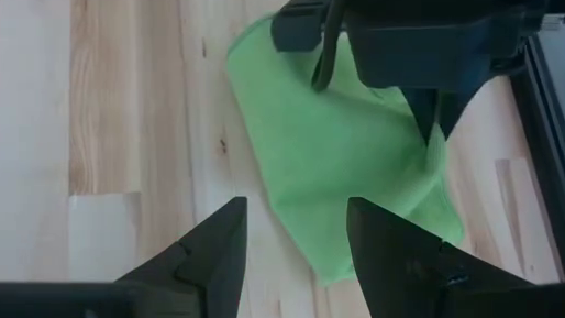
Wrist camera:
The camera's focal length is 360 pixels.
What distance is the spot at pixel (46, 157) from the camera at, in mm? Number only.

218

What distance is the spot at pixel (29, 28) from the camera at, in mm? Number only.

230

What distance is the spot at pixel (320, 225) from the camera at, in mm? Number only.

246

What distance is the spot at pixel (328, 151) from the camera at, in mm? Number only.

241

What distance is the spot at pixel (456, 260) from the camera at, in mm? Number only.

68

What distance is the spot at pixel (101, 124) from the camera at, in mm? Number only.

233

